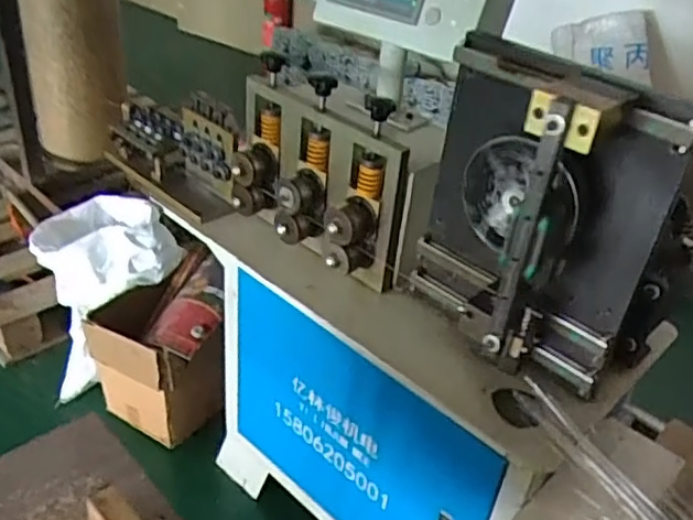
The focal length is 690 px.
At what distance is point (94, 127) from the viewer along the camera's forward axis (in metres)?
2.209

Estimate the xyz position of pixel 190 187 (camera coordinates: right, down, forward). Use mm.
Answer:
(-309, -142, 1358)

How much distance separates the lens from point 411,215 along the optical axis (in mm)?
1070

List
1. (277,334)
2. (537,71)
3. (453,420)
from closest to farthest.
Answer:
1. (537,71)
2. (453,420)
3. (277,334)

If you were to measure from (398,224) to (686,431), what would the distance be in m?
0.557

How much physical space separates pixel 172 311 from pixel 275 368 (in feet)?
1.183

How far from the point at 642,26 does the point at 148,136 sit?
5.793 ft

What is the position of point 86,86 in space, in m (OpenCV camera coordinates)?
(-0.812, -0.542, 2.147)

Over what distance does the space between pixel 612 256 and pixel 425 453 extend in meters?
0.430

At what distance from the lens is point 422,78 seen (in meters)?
2.562

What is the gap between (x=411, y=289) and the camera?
113.6 cm

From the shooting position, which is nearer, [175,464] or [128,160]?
[128,160]

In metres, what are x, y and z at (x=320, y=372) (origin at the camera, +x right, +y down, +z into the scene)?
(-0.047, 0.199, 1.212)

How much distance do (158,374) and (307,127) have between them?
0.675 metres

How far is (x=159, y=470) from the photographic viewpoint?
161.3 cm

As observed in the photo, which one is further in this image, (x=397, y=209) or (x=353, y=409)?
(x=353, y=409)

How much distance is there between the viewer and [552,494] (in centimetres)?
93.2

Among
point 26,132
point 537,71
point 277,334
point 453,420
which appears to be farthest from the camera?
point 26,132

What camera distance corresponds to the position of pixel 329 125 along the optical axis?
1.093 metres

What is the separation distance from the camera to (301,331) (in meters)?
1.196

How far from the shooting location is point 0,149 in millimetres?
2114

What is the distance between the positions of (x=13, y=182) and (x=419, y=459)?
5.310ft

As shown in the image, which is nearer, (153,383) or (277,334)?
(277,334)
